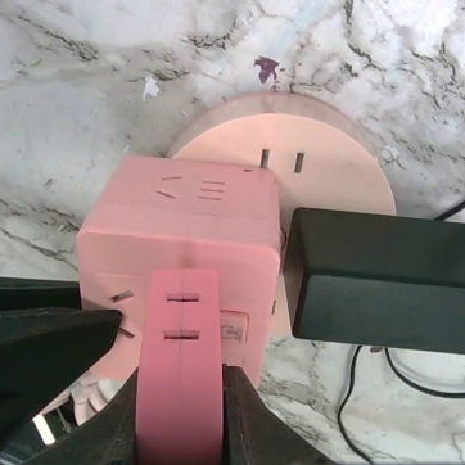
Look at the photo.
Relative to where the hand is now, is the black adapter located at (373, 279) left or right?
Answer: right
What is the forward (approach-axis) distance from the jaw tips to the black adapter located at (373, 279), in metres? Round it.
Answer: Roughly 0.03 metres ahead of the tips.
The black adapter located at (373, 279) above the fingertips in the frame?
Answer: Yes.
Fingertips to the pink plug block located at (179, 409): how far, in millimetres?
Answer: Approximately 46 millimetres.
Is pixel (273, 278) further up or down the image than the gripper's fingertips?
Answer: Pixel (273, 278) is further up in the image.
